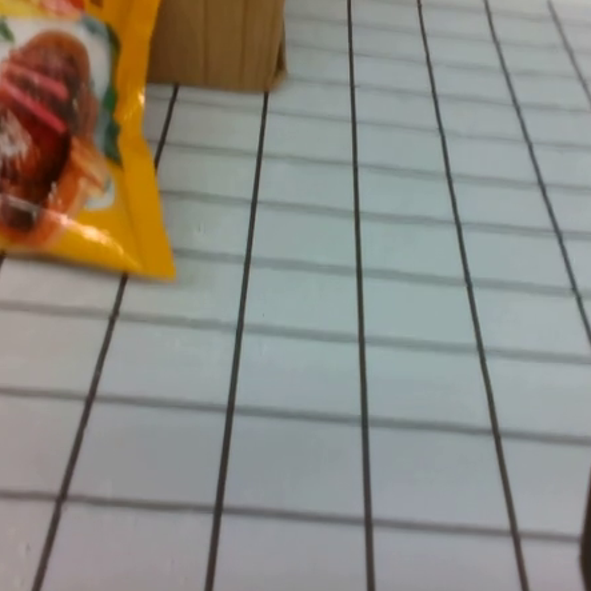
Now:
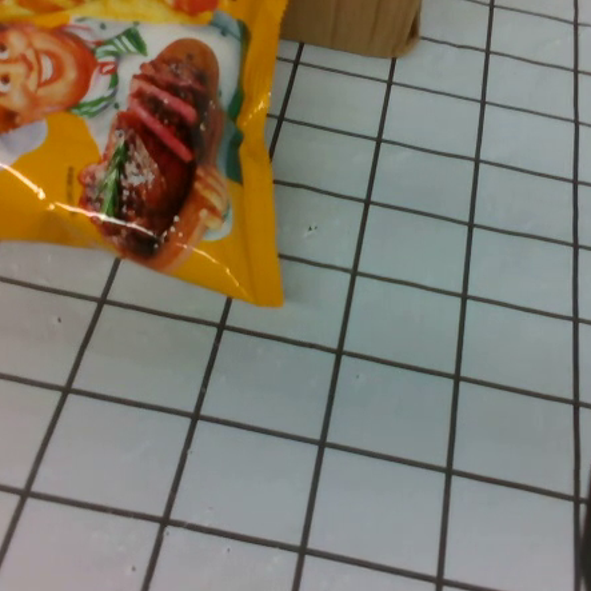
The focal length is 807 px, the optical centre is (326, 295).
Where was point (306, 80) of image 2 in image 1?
[183, 113]
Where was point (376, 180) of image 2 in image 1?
[261, 186]
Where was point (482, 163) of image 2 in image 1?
[360, 167]
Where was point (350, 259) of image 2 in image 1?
[242, 249]
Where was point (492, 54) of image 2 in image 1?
[357, 87]
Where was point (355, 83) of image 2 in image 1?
[231, 113]
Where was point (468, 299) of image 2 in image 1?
[364, 273]
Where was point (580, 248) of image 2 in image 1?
[463, 225]
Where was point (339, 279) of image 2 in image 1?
[233, 266]
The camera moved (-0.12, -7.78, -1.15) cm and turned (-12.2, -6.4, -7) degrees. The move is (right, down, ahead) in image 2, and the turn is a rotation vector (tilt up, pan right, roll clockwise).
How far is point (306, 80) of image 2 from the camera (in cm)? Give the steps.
In image 1: (183, 113)
Lens distortion: small
With the camera's turn undone = (183, 113) rotated by (12.2, 6.4, 7) degrees = (303, -88)
Disparity in y = -88 - 80 = -168 px
Pixels from centre = -88 - 295 = -383 px
Depth = (focal length * move down - pixels from centre * move ahead) / disparity = (807 * (-7.78) - (-383) * (-1.15)) / (-168) = (-6278.46 - 440.45) / (-168) = -6718.91 / (-168) = 40.0 cm
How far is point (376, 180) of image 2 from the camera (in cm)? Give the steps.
In image 1: (261, 186)
Lens distortion: small
With the camera's turn undone = (261, 186) rotated by (12.2, 6.4, 7) degrees = (376, 2)
Disparity in y = 2 - 180 = -178 px
Pixels from centre = 2 - 295 = -293 px
Depth = (focal length * move down - pixels from centre * move ahead) / disparity = (807 * (-7.78) - (-293) * (-1.15)) / (-178) = (-6278.46 - 336.95) / (-178) = -6615.41 / (-178) = 37.2 cm
